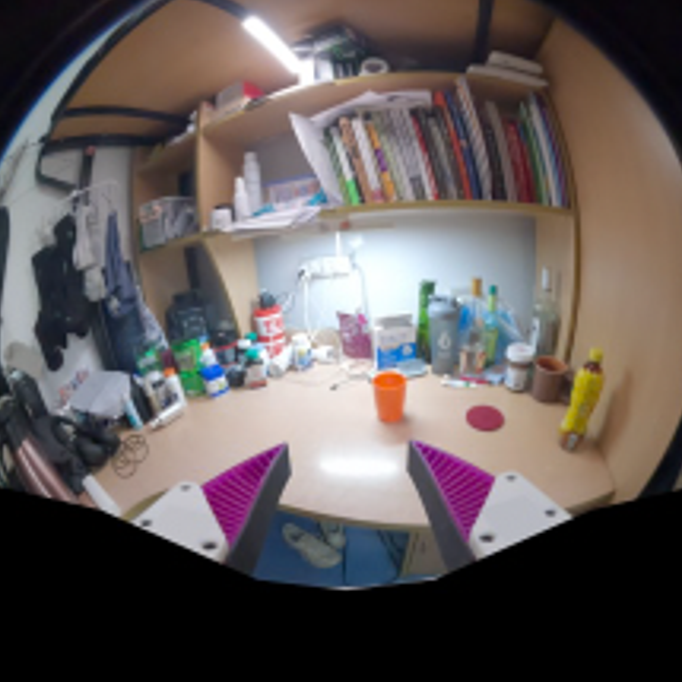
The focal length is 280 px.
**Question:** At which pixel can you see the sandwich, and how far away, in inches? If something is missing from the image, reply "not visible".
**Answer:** not visible

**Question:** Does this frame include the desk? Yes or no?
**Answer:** yes

